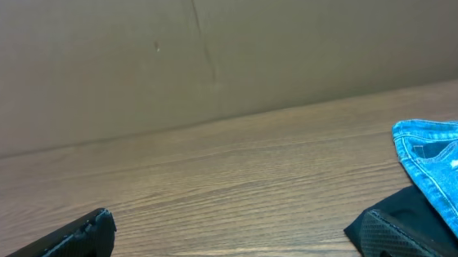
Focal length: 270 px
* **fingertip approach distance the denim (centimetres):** 21.7
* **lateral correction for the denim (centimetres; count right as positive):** +26.4
